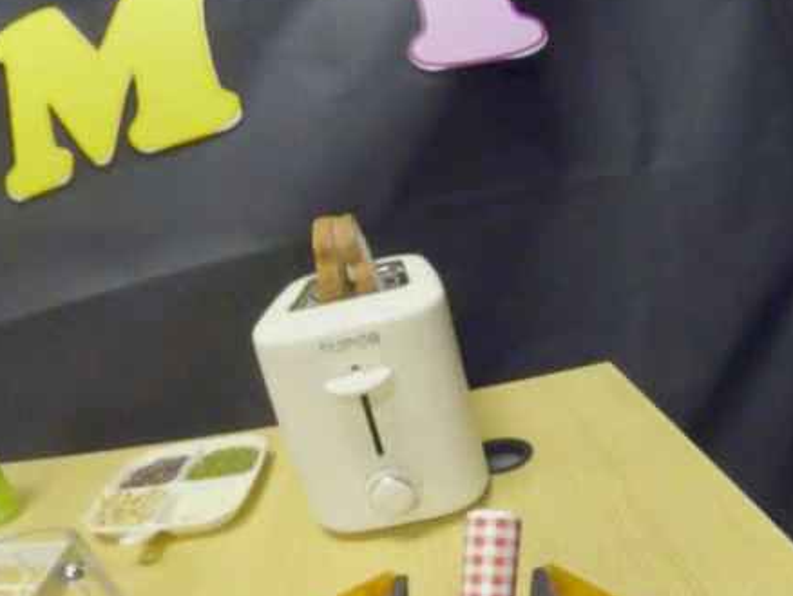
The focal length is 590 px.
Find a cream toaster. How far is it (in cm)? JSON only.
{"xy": [359, 355], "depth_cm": 31.6}
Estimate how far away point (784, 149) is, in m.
0.625
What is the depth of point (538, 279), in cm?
65.8
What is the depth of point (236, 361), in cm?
64.8
